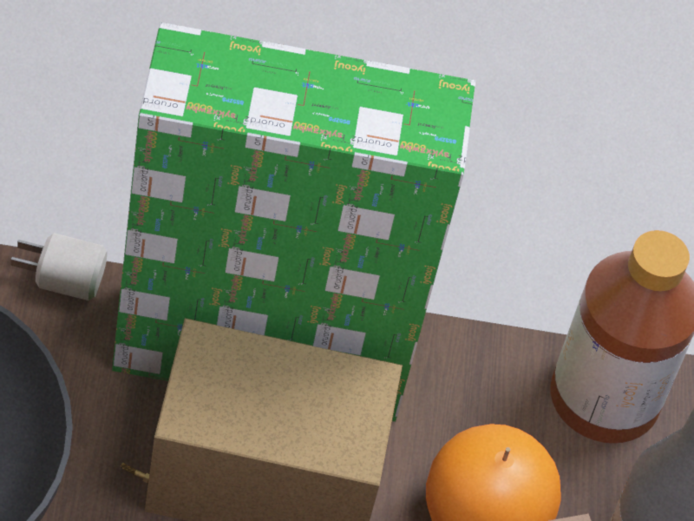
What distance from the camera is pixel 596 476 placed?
140.9 cm

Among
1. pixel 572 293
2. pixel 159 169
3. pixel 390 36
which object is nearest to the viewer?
pixel 159 169

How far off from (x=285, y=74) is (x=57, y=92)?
1213mm

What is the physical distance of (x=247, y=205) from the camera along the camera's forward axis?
127.1 cm

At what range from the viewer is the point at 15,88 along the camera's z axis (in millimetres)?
2433

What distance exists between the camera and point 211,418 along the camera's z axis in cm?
130.7

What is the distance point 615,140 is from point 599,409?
1.12m

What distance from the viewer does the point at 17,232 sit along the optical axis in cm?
233.5

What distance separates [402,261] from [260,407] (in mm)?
107

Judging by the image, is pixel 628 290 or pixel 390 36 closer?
pixel 628 290

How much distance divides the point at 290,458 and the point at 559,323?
42.56 inches

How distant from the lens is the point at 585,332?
1367 millimetres

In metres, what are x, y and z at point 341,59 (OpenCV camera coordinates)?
(-0.003, -0.099, 1.262)

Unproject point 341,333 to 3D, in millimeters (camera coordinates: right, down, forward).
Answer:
(-3, 39, 1350)

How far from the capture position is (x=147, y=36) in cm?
249.2

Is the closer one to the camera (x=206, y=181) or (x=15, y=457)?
(x=206, y=181)

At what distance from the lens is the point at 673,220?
2.44 m
